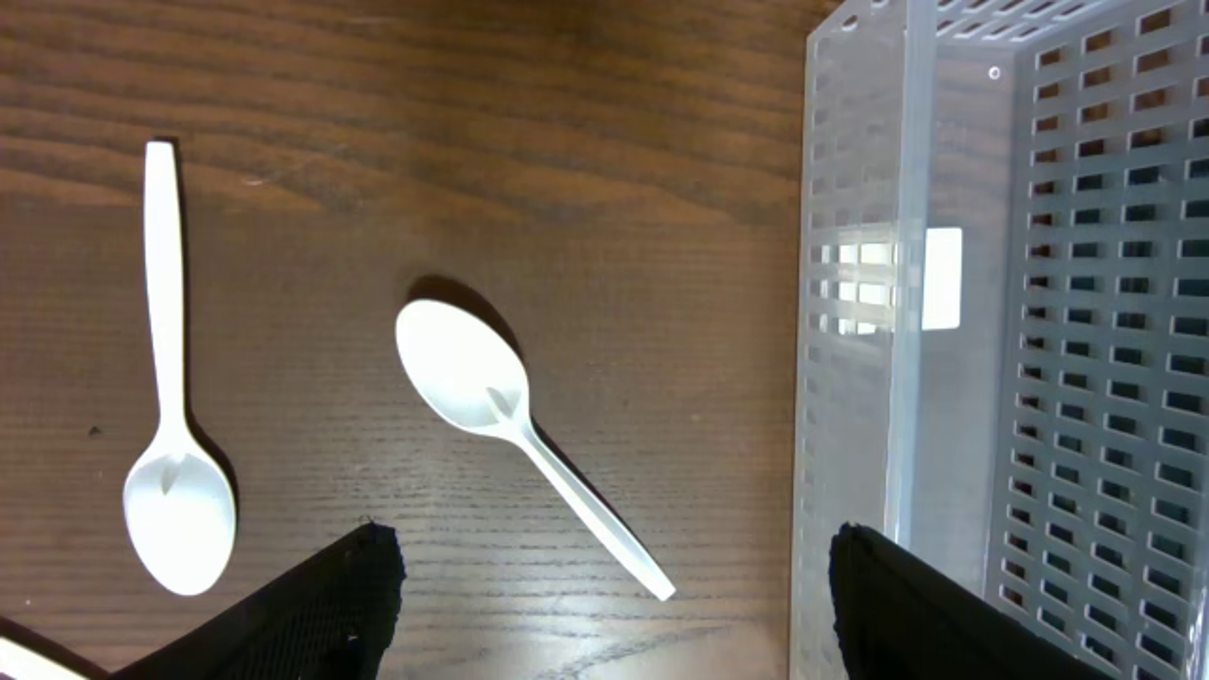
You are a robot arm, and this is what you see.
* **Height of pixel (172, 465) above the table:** 0 in
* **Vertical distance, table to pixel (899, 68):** 3 in
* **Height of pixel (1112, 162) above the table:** 2 in
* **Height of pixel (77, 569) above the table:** 0 in
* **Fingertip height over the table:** 6 in
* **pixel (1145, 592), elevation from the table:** 3 in
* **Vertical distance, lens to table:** 10 in
